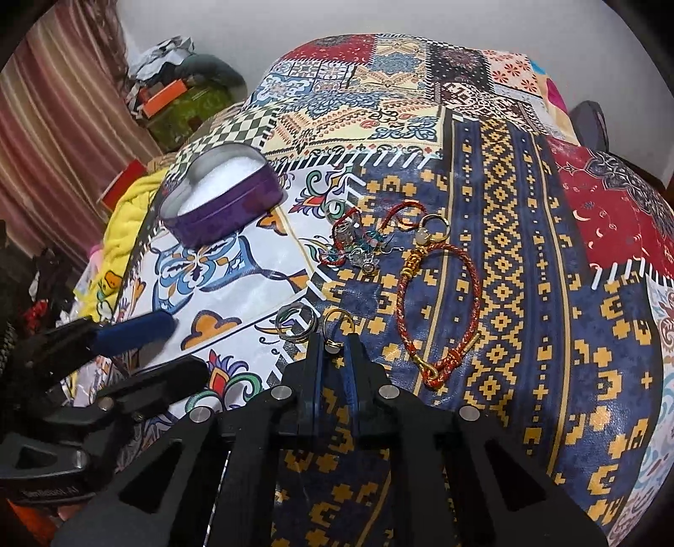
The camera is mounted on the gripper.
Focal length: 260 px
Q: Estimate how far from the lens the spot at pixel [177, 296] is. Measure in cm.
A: approximately 15.6 cm
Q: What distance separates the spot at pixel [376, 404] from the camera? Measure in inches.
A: approximately 3.0 in
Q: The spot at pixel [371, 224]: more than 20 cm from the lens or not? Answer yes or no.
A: no
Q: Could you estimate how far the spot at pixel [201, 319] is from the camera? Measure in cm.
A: approximately 14.5 cm
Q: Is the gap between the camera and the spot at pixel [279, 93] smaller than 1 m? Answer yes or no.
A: yes
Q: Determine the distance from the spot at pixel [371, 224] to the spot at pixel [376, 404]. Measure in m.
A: approximately 0.118 m
